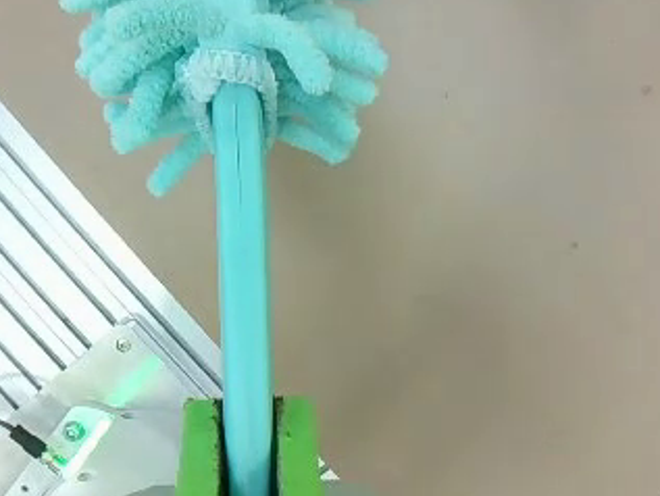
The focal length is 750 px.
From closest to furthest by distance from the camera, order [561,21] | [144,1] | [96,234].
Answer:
[144,1] → [561,21] → [96,234]

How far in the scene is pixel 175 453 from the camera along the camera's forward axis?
525 millimetres

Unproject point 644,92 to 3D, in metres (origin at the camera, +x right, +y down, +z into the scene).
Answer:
(0.167, -0.078, 0.367)

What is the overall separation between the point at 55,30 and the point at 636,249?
0.329 metres

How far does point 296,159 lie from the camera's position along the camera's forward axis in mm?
376

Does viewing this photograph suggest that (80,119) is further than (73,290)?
No

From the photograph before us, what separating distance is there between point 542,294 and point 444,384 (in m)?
0.072

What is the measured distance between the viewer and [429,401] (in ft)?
1.342

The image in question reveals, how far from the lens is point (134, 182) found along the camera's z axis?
0.377 metres

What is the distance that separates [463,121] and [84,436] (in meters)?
0.355

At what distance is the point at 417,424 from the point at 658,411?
5.80 inches

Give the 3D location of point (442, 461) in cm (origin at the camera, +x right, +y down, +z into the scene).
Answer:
(6.7, 12.2, 41.9)

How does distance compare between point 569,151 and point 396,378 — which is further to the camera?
point 396,378

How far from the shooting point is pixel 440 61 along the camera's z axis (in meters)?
0.363

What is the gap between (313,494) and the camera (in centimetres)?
11.6

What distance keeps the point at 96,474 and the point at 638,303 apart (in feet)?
1.173

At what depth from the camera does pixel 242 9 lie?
135 millimetres

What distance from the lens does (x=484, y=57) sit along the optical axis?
14.29 inches

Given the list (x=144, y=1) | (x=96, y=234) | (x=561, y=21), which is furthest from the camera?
(x=96, y=234)

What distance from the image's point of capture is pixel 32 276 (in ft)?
1.750

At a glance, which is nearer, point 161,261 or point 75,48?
point 75,48

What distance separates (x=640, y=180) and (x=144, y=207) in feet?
0.862

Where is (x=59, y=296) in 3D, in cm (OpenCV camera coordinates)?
(-20.1, 3.8, 53.7)
